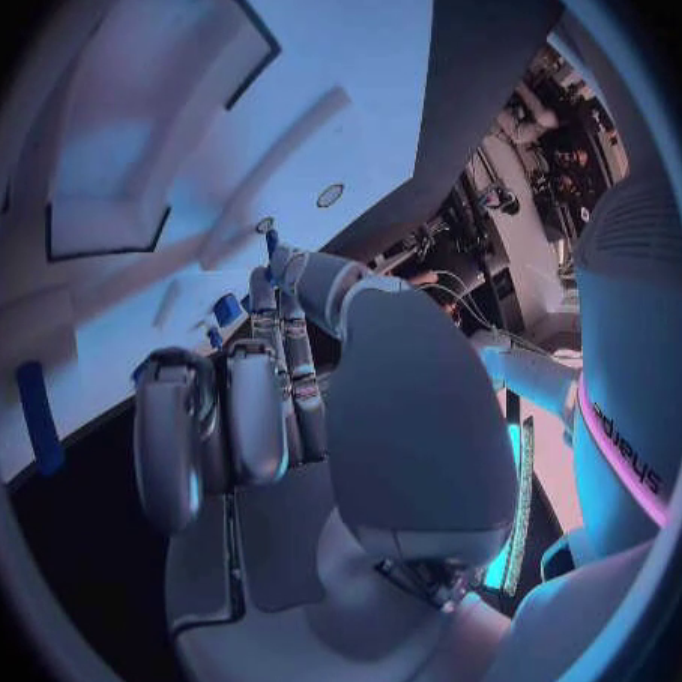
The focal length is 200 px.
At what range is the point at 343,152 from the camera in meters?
0.103

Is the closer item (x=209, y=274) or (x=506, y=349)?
(x=209, y=274)

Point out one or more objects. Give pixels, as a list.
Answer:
- board (329, 44)

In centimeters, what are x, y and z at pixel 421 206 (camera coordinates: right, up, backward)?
(16.6, 22.1, -36.3)

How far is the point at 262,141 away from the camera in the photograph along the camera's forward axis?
66 millimetres

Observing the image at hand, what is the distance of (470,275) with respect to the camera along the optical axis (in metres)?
1.212

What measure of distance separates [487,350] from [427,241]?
894 millimetres

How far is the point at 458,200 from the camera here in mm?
473

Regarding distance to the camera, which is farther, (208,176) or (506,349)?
(506,349)

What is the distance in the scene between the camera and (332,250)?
29.0 centimetres

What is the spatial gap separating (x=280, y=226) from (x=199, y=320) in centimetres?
11.6

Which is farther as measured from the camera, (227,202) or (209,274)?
(209,274)

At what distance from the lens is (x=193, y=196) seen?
65 mm

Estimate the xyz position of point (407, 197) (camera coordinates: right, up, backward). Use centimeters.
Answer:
(10.2, 17.4, -26.8)

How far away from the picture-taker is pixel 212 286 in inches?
5.44

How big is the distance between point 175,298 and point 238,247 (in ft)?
0.185

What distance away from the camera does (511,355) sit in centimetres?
40.6

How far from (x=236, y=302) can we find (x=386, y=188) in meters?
0.179
